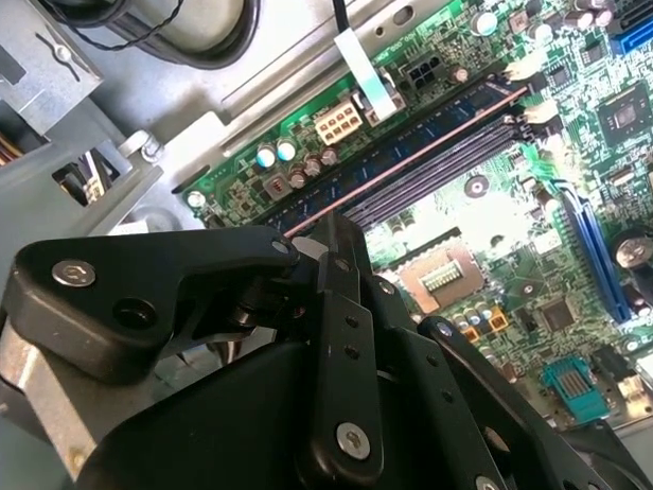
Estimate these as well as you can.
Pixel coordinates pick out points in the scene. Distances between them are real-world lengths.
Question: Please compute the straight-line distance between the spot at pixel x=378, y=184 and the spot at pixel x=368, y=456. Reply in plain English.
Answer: Straight line: 15.9 cm.

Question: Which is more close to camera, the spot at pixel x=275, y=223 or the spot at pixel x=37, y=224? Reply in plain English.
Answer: That's the spot at pixel x=37, y=224.

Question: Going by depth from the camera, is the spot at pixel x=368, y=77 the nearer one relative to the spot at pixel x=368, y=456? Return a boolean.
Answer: false

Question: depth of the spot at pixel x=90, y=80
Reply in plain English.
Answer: Its depth is about 13.9 cm.

